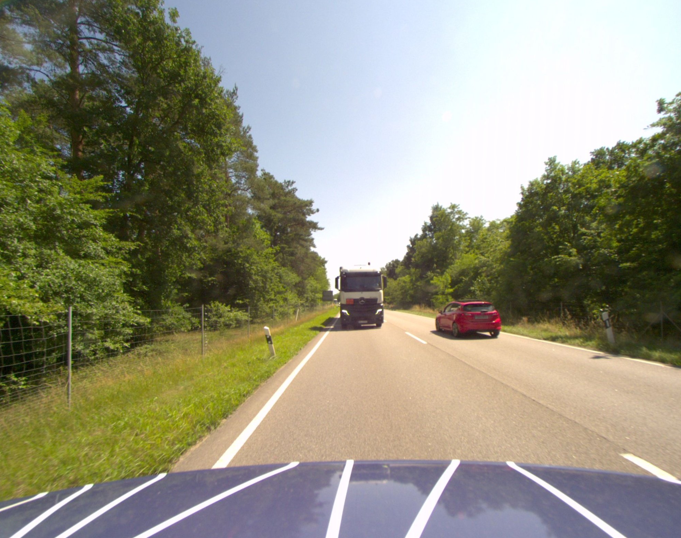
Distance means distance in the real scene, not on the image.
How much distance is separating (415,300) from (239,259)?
33.0 m

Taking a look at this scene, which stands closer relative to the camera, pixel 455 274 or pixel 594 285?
pixel 594 285

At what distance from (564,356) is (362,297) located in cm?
1152

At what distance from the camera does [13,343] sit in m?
9.87

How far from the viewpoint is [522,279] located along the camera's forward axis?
21.5 meters

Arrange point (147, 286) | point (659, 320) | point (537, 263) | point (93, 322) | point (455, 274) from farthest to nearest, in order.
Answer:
point (455, 274) → point (537, 263) → point (147, 286) → point (659, 320) → point (93, 322)

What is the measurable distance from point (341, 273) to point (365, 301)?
2.28m

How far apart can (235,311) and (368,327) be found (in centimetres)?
1039

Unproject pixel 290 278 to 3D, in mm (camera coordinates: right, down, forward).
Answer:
(-6209, 1281, 39996)

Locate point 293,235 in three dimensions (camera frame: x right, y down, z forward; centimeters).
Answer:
(-635, -443, 4355)

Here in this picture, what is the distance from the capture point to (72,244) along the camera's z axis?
9.65 m

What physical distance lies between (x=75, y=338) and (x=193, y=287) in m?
16.2

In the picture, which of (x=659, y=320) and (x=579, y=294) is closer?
(x=659, y=320)

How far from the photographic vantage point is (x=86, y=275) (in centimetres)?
878

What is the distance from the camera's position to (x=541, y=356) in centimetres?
831

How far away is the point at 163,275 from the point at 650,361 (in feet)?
63.2

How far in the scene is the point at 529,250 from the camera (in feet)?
69.8

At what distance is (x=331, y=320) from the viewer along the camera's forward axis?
27.3 m

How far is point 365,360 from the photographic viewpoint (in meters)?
8.55

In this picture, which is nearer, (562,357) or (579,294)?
(562,357)

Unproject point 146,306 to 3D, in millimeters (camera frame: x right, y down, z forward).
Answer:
(-10709, 2133, 17588)

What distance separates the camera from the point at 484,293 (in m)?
29.7

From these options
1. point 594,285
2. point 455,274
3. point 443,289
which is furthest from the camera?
point 443,289
